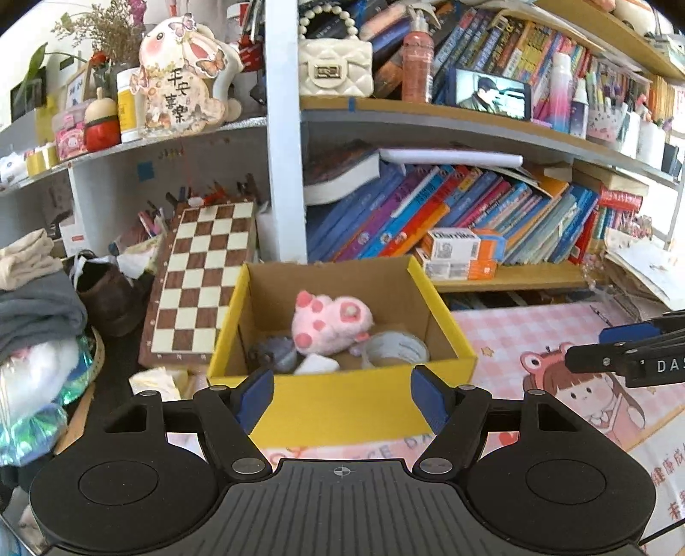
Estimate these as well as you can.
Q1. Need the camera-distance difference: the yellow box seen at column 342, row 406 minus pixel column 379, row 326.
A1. -21.6 cm

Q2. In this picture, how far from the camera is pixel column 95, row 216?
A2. 48.1 cm

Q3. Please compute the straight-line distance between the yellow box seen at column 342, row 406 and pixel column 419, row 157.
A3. 31.8 cm

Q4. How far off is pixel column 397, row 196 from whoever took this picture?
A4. 51.5 cm

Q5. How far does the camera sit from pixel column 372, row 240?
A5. 55.0 cm

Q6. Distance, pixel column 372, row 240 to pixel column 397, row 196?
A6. 8.8 cm

